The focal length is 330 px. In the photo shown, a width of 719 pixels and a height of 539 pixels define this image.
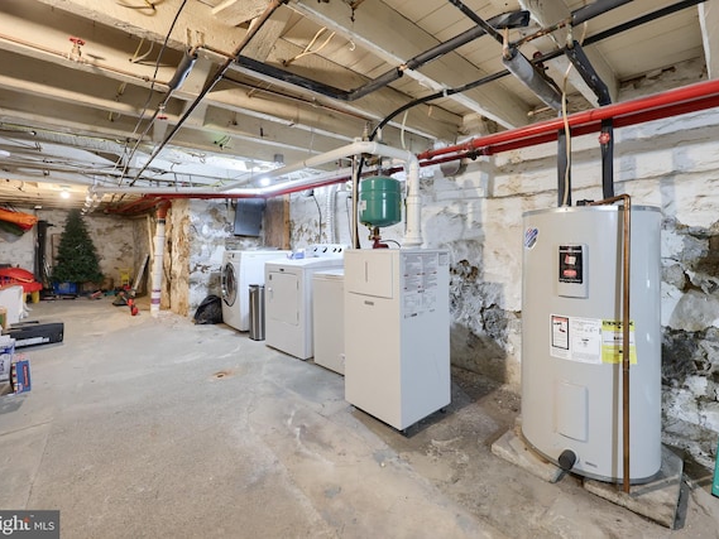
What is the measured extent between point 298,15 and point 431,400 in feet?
7.17

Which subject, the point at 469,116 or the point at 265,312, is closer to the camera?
the point at 469,116

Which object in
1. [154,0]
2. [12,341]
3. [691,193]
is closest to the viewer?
[154,0]

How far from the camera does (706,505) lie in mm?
1344

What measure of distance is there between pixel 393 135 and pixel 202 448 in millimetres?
2694

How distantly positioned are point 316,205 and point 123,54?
8.95ft

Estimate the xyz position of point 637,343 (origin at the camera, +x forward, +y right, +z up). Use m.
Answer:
(1.37, 1.21, -0.32)

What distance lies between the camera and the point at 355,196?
2192 mm

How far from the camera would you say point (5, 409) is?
7.74 feet

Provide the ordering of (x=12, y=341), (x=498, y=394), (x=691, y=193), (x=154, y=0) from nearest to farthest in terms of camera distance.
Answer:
(x=154, y=0) < (x=691, y=193) < (x=498, y=394) < (x=12, y=341)

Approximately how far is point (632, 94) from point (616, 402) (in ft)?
6.11

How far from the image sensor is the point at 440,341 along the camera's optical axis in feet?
6.88

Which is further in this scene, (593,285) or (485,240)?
(485,240)

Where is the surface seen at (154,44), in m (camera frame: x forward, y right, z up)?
(1.76, -1.04, 1.15)

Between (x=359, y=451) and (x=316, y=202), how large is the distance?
3.20m

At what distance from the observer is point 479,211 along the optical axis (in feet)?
8.81

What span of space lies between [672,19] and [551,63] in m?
0.54

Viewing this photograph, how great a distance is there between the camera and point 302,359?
3214 mm

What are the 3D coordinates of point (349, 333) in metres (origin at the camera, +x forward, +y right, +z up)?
(2.17, -0.06, -0.42)

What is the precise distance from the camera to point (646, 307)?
137 centimetres

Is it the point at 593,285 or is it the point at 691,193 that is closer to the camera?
the point at 593,285

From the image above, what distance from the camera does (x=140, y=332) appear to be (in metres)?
4.28

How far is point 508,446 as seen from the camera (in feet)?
5.63
